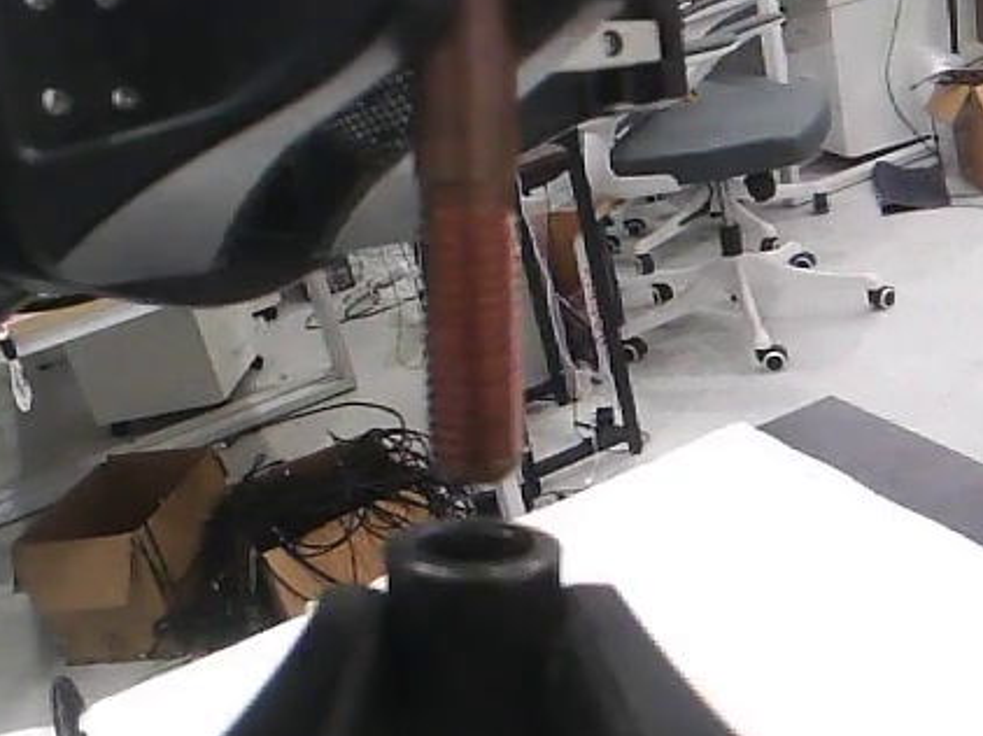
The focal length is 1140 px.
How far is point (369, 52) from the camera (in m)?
0.102
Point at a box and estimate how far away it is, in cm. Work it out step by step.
Position in the image: (105, 560)
Edges: (47, 624), (224, 474)
Span in pixels = sqrt((224 - 47)^2 + (624 - 474)^2) = 232 px
Physical span ≈ 40.8 cm
Depth = focal length * physical span / span in pixels = 1140 * 40.8 / 232 = 200.5 cm
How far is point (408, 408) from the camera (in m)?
2.694
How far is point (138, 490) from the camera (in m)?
2.256
